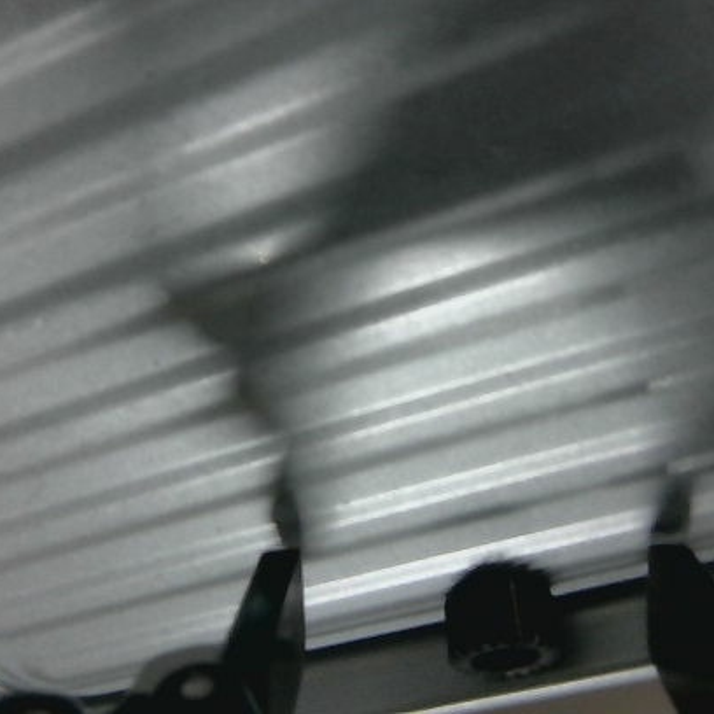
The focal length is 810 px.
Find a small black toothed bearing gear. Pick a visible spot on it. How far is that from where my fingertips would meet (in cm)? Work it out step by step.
Where the fingertips would meet: at (472, 587), depth ≈ 16.0 cm
Small black toothed bearing gear: at (501, 608), depth ≈ 15.1 cm
Ahead = object depth - fingertip depth = 15.1 - 16.0 = -0.9 cm
Right of the fingertips ≈ 0.5 cm
Down from the fingertips ≈ 0.1 cm
Distance = √(ahead² + right² + down²) = √((-0.9)² + 0.5² + 0.1²) = 1.0 cm
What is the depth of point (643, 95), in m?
0.10
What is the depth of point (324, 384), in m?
0.13
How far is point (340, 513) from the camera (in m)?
0.15
